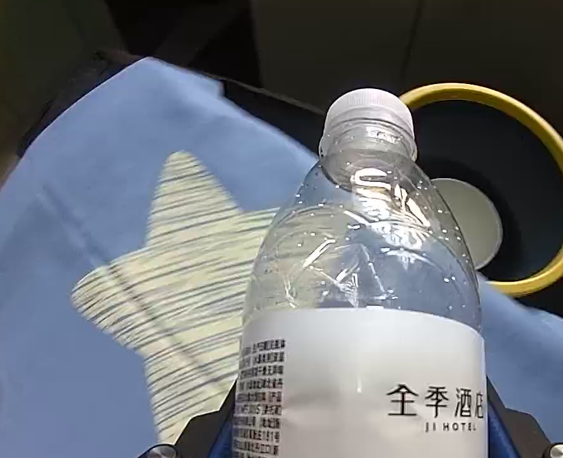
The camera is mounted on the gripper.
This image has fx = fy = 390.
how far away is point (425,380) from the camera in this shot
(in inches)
2.9 in
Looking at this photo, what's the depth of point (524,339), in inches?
9.1 in
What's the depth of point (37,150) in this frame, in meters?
0.324 m
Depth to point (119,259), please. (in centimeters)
28.7 cm
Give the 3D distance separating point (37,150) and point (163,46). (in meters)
1.025 m
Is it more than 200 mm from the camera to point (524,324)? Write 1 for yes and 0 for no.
1
